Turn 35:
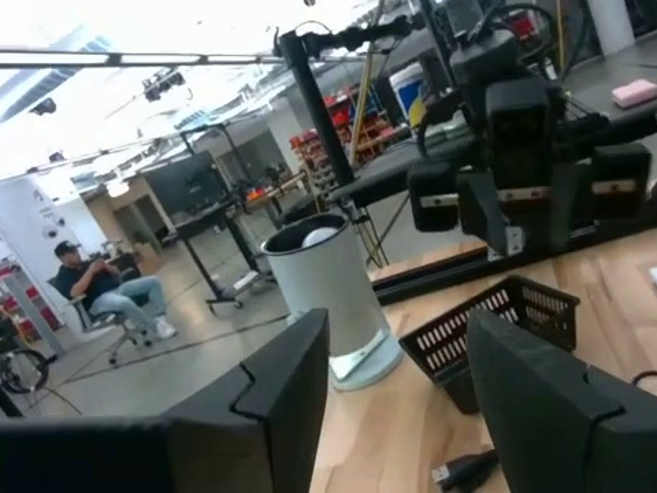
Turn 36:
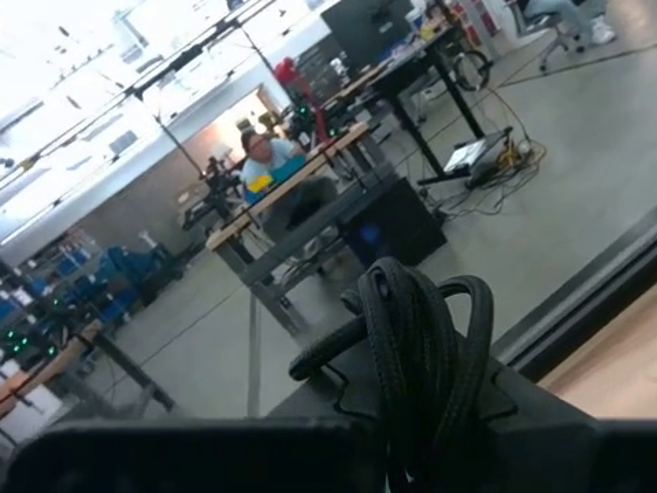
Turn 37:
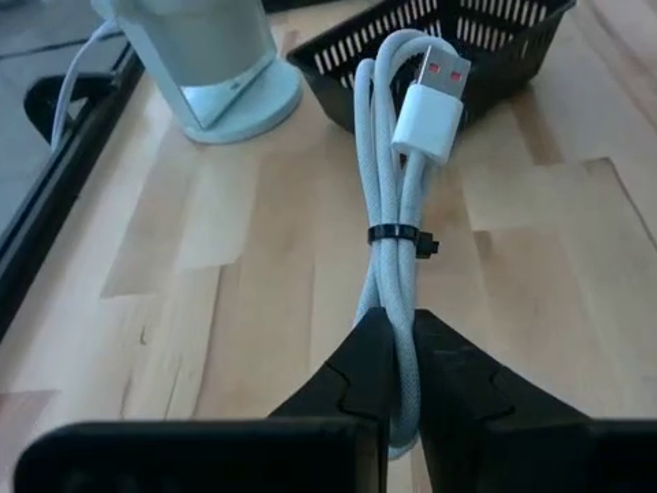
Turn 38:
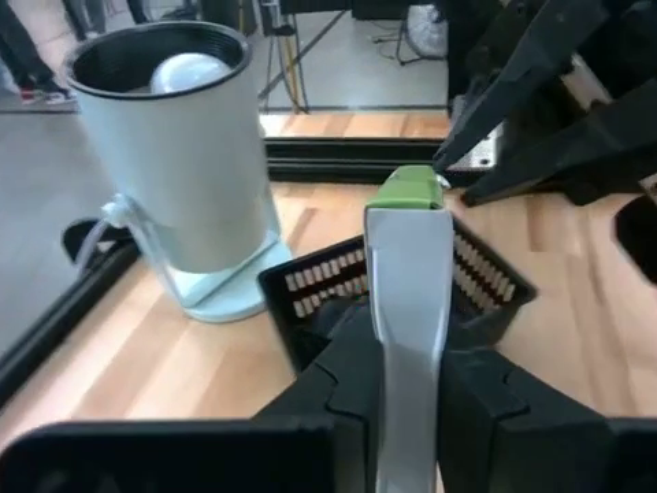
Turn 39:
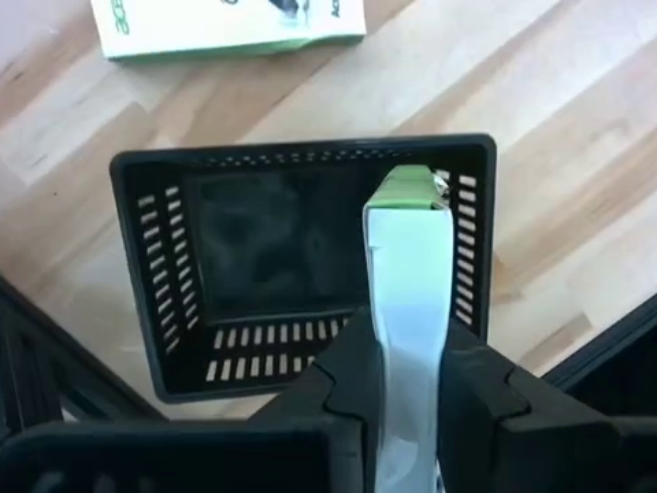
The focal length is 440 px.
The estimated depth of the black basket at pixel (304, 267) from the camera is 0.26m.
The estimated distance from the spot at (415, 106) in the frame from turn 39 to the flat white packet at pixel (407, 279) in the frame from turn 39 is 0.18m.
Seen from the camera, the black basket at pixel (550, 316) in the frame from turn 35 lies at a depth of 0.42m.
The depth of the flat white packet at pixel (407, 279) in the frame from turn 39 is 0.08m.
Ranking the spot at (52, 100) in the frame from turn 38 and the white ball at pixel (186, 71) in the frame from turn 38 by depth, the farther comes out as the spot at (52, 100) in the frame from turn 38.
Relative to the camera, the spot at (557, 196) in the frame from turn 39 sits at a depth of 0.27m.
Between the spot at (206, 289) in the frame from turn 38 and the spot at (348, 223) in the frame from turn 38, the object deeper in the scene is the spot at (348, 223) in the frame from turn 38.
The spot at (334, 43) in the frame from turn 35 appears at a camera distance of 1.10m.
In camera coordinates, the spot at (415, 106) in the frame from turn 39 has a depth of 0.24m.
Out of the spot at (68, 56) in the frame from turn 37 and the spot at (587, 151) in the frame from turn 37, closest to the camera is the spot at (587, 151) in the frame from turn 37.
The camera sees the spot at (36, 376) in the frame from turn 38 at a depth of 0.34m.
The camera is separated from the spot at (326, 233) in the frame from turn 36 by 2.86m.
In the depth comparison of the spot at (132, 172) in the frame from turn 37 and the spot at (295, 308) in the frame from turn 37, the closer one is the spot at (295, 308) in the frame from turn 37.
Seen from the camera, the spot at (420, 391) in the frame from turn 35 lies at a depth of 0.46m.
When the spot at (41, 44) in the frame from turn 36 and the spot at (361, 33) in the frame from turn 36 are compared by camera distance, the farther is the spot at (41, 44) in the frame from turn 36.
